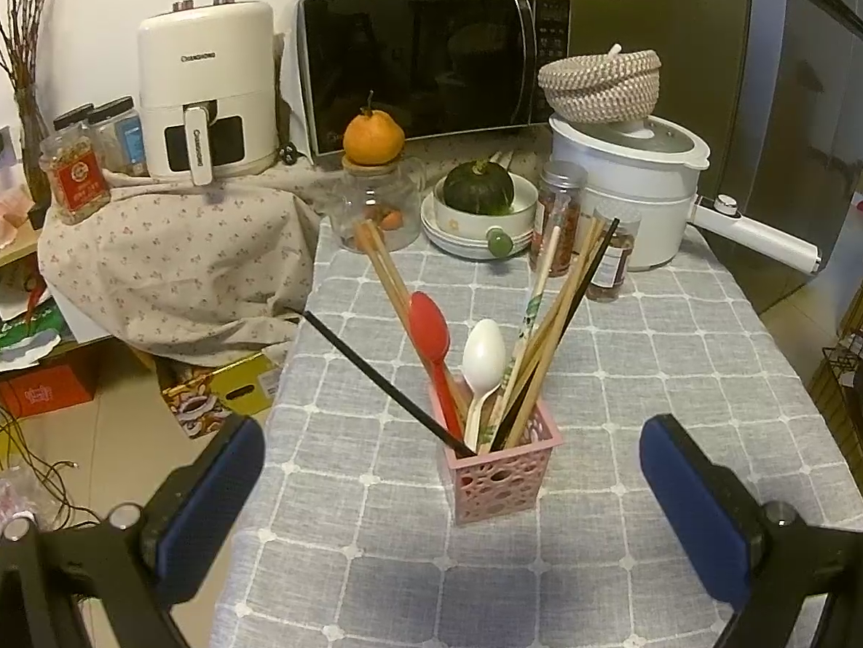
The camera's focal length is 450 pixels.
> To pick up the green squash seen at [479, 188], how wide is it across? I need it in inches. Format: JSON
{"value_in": 3.8}
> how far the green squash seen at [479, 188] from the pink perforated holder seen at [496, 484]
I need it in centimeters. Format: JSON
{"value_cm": 40.5}
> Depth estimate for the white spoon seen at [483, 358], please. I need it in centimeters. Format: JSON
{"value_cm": 30.8}
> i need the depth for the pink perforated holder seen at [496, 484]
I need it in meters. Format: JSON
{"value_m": 0.292}
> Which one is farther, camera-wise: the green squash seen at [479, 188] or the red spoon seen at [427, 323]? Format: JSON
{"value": "green squash"}
